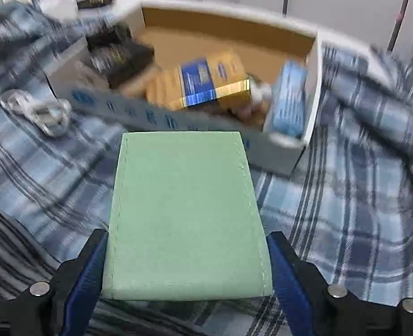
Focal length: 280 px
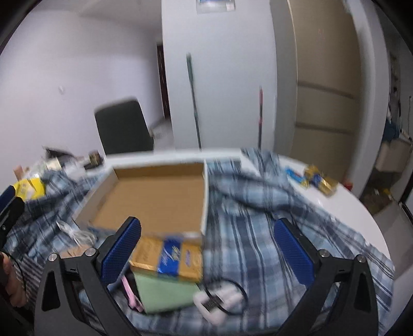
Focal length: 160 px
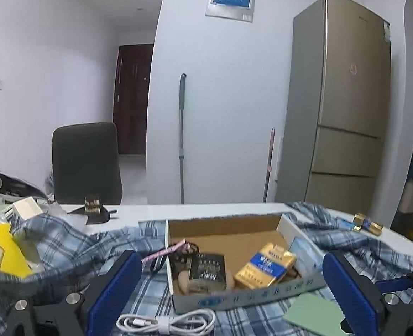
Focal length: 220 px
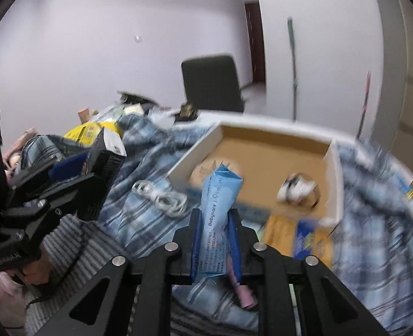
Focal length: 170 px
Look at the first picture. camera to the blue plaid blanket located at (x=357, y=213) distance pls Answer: 18.9 centimeters.
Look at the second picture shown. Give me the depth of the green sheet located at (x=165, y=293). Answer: 13.5 centimeters.
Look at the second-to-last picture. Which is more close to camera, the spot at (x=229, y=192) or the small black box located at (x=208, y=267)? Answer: The small black box located at (x=208, y=267).
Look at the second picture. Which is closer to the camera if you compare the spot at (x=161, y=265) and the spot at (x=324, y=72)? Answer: The spot at (x=161, y=265).
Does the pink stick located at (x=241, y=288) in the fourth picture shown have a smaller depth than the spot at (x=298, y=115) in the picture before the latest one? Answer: Yes.
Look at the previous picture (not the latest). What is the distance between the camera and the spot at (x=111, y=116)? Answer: 376.9 centimeters.
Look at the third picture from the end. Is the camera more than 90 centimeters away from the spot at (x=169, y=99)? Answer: Yes.
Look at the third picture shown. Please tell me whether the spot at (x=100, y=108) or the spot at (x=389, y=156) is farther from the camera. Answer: The spot at (x=100, y=108).
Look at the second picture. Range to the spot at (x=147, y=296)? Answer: 12.6 centimeters.
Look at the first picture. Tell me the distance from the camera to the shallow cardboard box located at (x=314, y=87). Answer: 21.8 centimeters.
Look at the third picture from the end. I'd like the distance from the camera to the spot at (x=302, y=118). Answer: 76.4 centimeters.
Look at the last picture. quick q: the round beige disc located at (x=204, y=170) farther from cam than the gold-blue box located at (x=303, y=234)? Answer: Yes.
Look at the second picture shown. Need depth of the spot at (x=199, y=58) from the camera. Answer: 106.8 centimeters.
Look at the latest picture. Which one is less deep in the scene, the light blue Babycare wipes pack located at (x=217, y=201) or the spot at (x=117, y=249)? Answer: The light blue Babycare wipes pack located at (x=217, y=201).
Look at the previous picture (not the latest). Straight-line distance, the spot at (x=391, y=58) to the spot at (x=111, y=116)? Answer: 415.3 centimeters.
